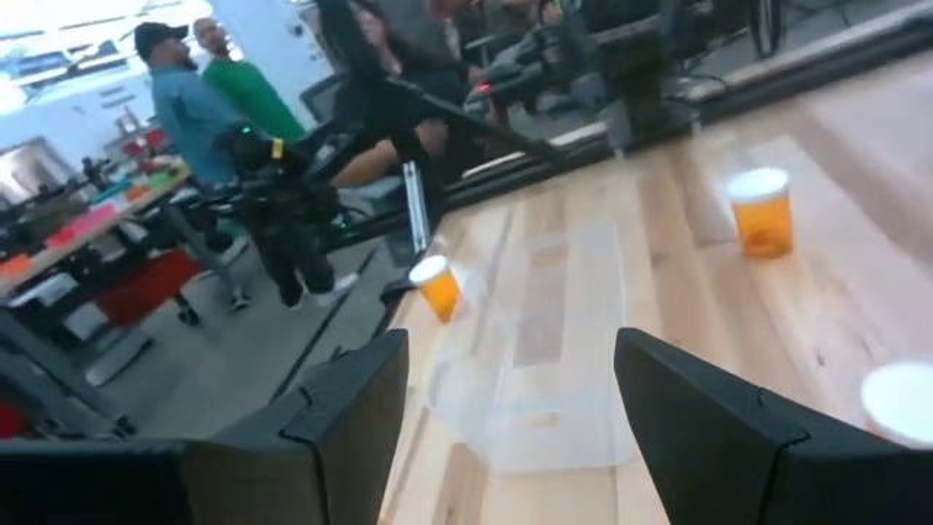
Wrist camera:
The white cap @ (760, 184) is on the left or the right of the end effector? right
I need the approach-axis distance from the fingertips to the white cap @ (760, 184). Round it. 0.29 m
